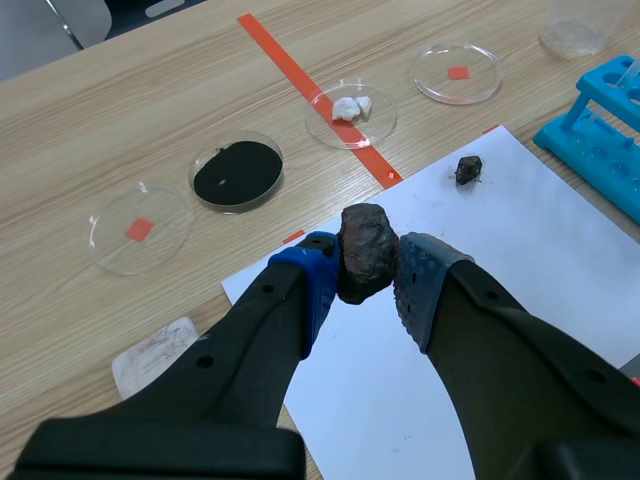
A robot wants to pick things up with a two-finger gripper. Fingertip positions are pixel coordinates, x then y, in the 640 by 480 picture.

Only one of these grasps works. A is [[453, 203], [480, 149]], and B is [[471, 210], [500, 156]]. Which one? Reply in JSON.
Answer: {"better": "A", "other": "misses"}

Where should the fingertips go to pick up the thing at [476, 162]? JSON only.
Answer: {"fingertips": [[436, 161], [495, 188]]}

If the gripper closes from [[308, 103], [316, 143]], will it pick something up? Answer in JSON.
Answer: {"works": false, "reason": "misses"}

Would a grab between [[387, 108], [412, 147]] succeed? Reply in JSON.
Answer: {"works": false, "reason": "misses"}

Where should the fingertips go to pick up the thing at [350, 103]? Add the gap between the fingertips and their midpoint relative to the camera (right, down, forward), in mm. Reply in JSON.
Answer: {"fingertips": [[324, 111], [380, 112]], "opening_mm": 56, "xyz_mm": [29, -136, 393]}

